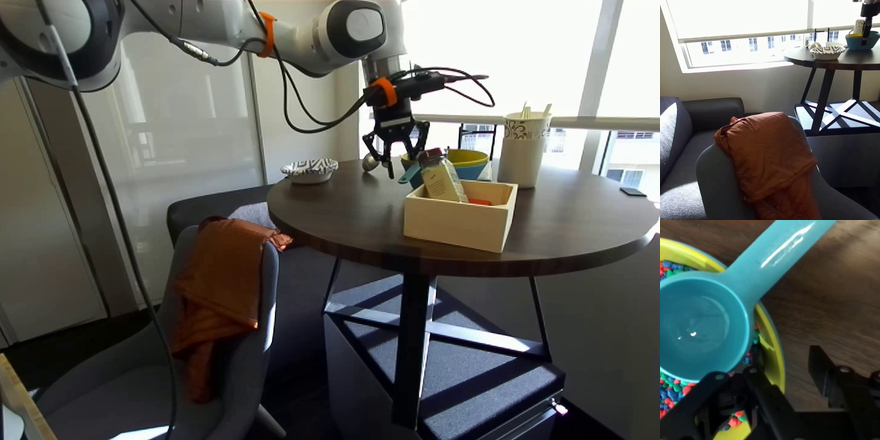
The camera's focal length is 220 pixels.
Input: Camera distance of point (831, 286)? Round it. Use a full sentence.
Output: Measured from the camera, point (831, 286) is 19 cm away.
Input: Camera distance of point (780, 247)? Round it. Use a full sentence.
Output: Measured from the camera, point (780, 247) is 13 cm away.
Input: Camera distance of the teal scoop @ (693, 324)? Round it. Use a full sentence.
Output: Measured from the camera, the teal scoop @ (693, 324) is 16 cm away.
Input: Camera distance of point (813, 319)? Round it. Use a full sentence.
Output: Measured from the camera, point (813, 319) is 20 cm away.
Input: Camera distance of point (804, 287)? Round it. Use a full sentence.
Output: Measured from the camera, point (804, 287) is 19 cm away.
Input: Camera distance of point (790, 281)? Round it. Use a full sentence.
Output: Measured from the camera, point (790, 281) is 19 cm away.
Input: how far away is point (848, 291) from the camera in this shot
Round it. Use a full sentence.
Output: From the lens, point (848, 291) is about 19 cm away.
